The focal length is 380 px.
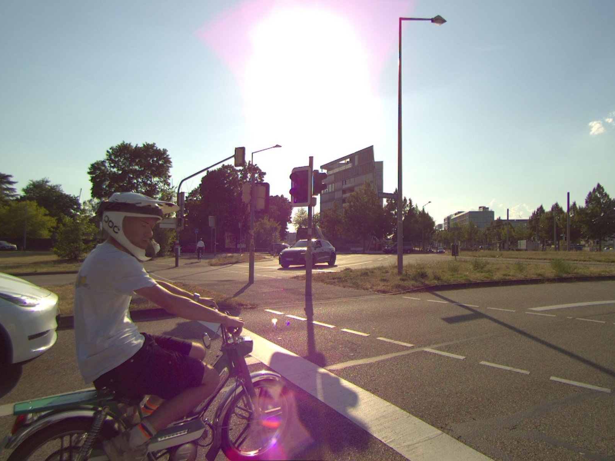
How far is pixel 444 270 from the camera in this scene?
46.6 ft

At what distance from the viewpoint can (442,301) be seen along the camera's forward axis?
876cm

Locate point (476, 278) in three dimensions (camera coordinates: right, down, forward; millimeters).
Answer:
(5405, 1473, 12377)

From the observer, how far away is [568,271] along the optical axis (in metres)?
14.8

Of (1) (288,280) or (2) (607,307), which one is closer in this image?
(2) (607,307)

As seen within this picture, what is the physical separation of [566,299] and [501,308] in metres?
2.56

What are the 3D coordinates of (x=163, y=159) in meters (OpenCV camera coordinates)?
(-26.93, -12.85, 69.86)

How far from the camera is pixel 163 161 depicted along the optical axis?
70.5 metres

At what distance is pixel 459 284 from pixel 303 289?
17.0ft

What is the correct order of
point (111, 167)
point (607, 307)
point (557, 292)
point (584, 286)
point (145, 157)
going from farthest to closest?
1. point (111, 167)
2. point (145, 157)
3. point (584, 286)
4. point (557, 292)
5. point (607, 307)

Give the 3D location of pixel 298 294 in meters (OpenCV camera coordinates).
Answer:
(-0.22, 1.52, 9.30)

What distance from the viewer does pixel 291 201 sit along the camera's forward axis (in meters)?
9.82

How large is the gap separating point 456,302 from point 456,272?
5014mm

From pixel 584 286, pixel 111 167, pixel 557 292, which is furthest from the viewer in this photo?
pixel 111 167

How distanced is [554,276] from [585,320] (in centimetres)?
831

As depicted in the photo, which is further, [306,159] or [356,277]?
[356,277]

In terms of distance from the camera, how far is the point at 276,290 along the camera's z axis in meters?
9.99

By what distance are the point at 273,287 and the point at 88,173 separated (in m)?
72.4

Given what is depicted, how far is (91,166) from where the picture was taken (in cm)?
6711

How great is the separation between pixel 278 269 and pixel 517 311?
11.6 m

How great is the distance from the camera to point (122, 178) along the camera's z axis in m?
65.6

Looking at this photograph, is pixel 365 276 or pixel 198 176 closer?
pixel 365 276

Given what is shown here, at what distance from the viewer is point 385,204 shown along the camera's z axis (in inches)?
3009
